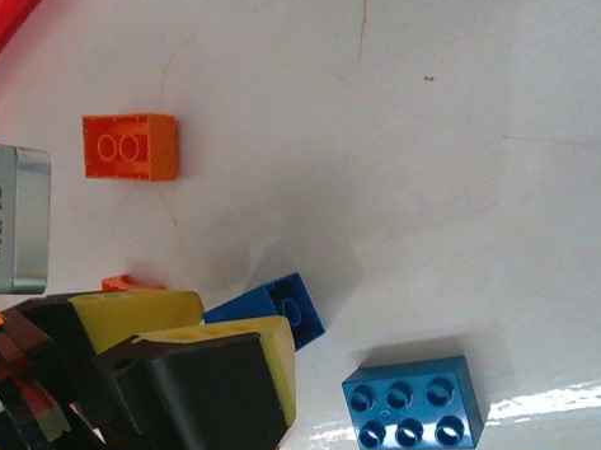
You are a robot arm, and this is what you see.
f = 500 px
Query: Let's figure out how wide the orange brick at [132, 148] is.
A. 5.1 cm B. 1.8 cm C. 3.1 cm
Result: C
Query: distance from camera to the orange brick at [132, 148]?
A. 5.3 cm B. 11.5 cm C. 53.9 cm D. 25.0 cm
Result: D
